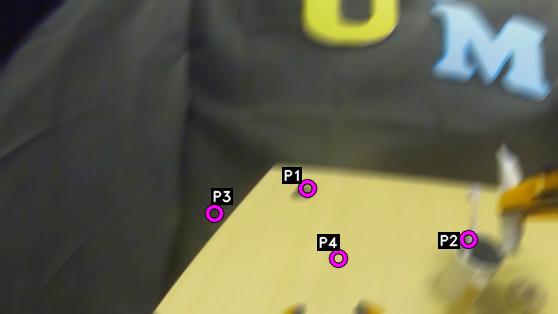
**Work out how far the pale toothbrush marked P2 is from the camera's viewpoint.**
27.7 cm.

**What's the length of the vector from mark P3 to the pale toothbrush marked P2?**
103.6 cm.

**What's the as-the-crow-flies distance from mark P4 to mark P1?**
32.8 cm.

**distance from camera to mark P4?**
41.5 cm.

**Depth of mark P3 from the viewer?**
110.7 cm.

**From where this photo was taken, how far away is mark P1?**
72.3 cm.

